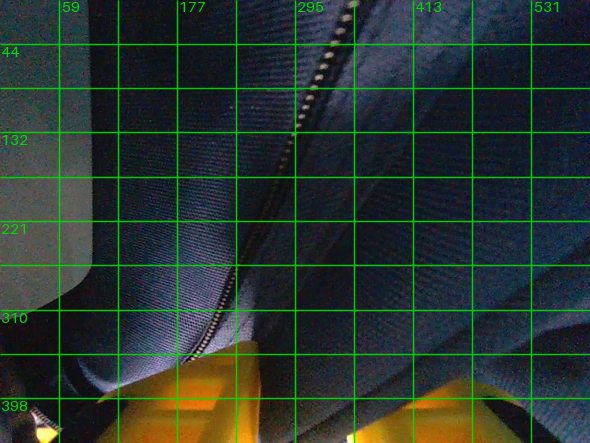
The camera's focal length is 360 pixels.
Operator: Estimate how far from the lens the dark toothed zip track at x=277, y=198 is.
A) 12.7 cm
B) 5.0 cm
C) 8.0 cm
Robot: C) 8.0 cm
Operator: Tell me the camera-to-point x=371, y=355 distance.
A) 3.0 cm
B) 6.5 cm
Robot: B) 6.5 cm
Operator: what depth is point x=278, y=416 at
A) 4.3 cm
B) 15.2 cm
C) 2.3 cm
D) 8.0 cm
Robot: D) 8.0 cm
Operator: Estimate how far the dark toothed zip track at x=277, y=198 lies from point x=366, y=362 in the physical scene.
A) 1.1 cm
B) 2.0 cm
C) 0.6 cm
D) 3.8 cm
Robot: D) 3.8 cm
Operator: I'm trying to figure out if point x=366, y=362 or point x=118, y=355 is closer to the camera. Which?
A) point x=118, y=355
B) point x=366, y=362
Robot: B) point x=366, y=362
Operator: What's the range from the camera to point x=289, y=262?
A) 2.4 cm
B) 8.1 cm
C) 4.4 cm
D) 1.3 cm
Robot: B) 8.1 cm
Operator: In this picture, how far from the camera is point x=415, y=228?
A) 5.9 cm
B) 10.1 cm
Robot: A) 5.9 cm
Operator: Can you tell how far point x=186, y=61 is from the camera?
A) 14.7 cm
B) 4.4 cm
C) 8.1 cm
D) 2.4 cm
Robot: C) 8.1 cm
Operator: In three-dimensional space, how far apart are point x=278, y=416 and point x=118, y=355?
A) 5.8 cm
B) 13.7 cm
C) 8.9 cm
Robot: C) 8.9 cm
